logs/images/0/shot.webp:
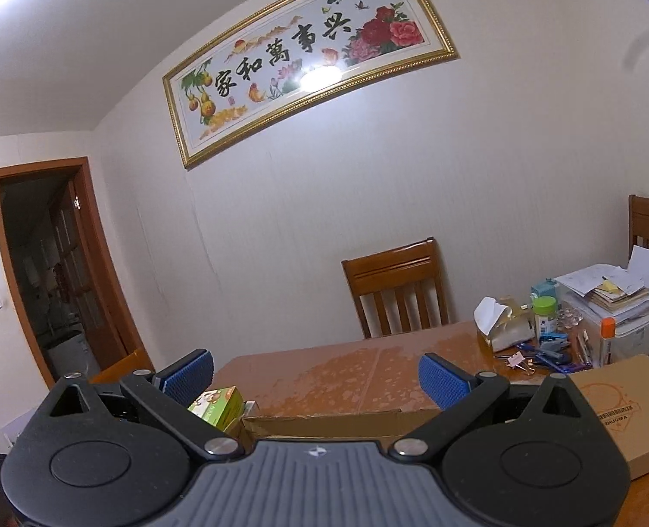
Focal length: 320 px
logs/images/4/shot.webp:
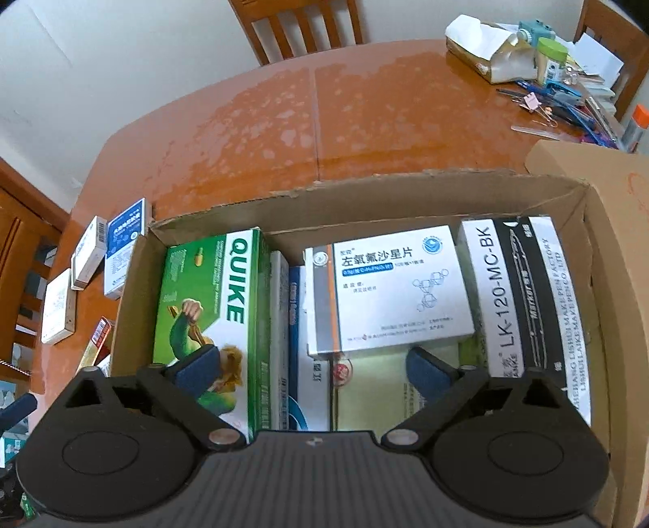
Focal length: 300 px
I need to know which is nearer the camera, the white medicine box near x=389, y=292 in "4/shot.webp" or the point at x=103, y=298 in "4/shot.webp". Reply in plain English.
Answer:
Should be the white medicine box near x=389, y=292 in "4/shot.webp".
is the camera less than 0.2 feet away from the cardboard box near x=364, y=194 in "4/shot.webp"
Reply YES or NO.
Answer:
NO.
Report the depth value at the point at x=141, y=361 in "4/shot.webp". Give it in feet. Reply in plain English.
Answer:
Maybe 0.5 feet.
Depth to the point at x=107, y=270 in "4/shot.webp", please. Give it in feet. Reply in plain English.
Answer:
Roughly 1.0 feet from the viewpoint.
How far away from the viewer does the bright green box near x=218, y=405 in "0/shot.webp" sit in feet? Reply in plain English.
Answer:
Its depth is about 1.6 feet.
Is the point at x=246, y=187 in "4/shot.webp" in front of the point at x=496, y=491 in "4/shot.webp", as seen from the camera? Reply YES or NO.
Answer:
NO.
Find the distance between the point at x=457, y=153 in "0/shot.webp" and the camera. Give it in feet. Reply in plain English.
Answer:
The point at x=457, y=153 in "0/shot.webp" sits about 3.7 feet away.
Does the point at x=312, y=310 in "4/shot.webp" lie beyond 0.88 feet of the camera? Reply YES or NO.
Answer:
NO.
